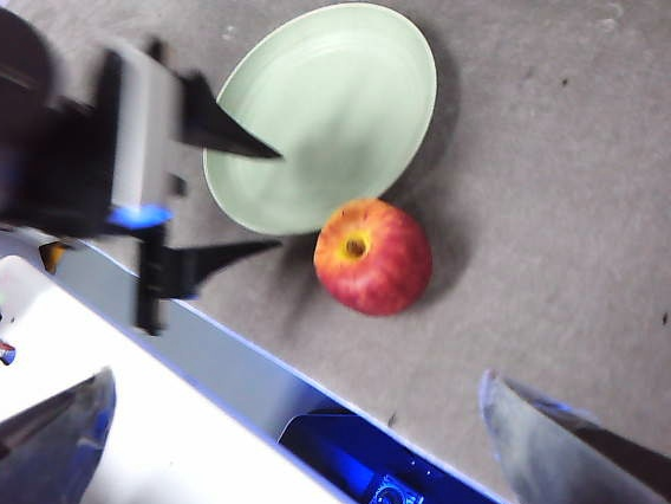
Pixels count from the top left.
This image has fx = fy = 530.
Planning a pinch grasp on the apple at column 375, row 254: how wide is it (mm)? It's about 72 mm across.
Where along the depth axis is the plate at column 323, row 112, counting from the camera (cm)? It's roughly 44.2 cm from the lens.
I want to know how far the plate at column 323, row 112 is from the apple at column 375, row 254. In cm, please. About 18.3 cm, straight-line.
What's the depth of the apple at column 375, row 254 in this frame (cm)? It's roughly 31.0 cm from the lens.
